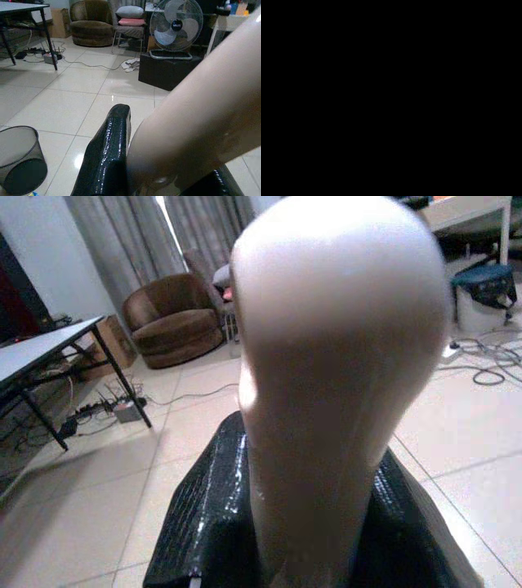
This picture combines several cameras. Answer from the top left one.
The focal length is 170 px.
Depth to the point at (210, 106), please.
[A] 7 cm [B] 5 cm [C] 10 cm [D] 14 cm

A

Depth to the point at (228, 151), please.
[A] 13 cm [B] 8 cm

B

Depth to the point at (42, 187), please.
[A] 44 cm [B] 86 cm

B

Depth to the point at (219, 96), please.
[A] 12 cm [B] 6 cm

B

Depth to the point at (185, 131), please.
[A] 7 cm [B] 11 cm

A

